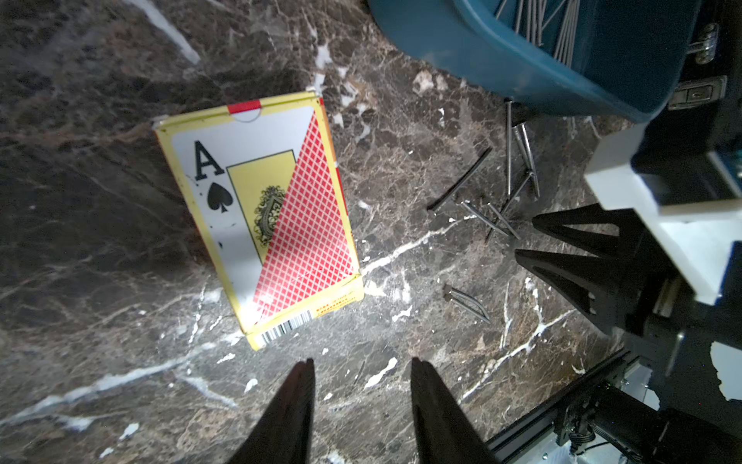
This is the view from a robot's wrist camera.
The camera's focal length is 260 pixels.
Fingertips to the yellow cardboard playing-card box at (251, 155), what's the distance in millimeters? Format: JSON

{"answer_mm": 93}

